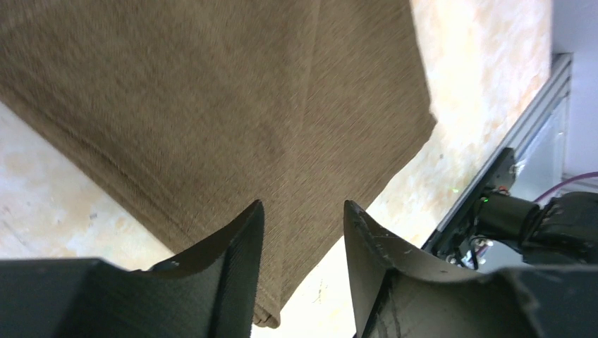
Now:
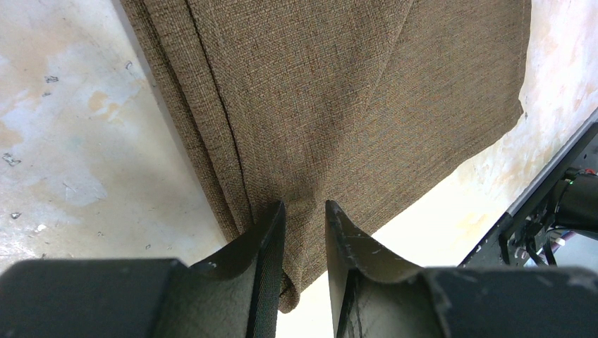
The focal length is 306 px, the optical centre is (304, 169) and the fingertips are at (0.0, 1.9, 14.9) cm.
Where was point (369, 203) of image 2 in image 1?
[318, 233]
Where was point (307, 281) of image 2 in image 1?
[285, 299]
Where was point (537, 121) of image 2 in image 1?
[452, 158]
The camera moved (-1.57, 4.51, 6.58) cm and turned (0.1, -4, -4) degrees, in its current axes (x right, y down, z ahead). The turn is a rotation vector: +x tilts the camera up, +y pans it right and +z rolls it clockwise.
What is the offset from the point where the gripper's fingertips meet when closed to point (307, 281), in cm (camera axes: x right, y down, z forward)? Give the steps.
Match in image 1: (285, 299)
Lens distortion: too large to triangulate
Estimated depth ~ 17.5 cm
Right of the camera = (x - centre x) * depth / focal length = (307 - 304) * 17.5 / 306 = 0.2 cm
Down from the camera = (y - centre y) * depth / focal length = (281 - 169) * 17.5 / 306 = 6.4 cm
From the fingertips = (right, down, depth) - fingertips = (0.2, 6.4, 17.5) - (0.0, 1.9, 14.9) = (0.2, 4.5, 2.6) cm
Between the fingers? no
